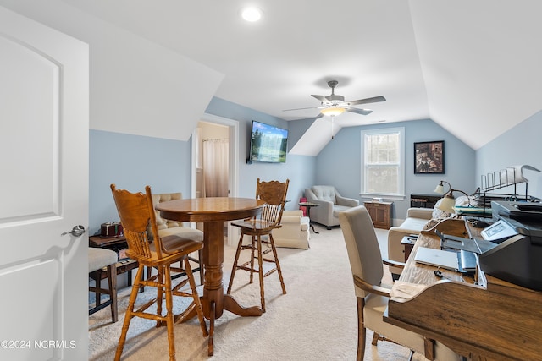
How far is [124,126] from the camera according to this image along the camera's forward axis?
2.92 meters

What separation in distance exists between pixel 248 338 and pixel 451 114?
4.24 meters

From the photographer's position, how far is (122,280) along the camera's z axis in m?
2.88

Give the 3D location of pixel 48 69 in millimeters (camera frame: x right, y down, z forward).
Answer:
(-1229, -613, 1422)

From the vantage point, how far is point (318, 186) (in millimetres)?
6660

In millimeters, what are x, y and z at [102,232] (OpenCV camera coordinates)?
(-1689, 528, 2584)

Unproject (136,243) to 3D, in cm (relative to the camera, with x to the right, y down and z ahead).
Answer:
(-88, 42, 168)

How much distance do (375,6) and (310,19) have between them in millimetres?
492

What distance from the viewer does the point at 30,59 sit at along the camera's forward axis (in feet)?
4.46

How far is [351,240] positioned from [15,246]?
174cm

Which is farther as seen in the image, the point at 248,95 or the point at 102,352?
the point at 248,95

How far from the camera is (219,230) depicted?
216 cm

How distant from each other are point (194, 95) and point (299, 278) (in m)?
2.66

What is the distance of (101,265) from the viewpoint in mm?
2086

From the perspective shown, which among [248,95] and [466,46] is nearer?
[466,46]

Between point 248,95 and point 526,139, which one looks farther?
point 248,95

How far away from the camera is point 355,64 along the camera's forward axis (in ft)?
9.75

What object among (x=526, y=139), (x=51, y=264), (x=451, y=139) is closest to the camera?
(x=51, y=264)

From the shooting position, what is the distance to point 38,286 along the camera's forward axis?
1373 mm

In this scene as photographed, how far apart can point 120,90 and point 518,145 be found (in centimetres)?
388

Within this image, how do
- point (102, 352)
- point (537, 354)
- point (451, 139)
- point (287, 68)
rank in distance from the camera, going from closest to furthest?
point (537, 354) → point (102, 352) → point (287, 68) → point (451, 139)

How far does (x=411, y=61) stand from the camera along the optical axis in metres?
2.85

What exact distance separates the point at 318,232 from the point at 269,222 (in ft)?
10.5
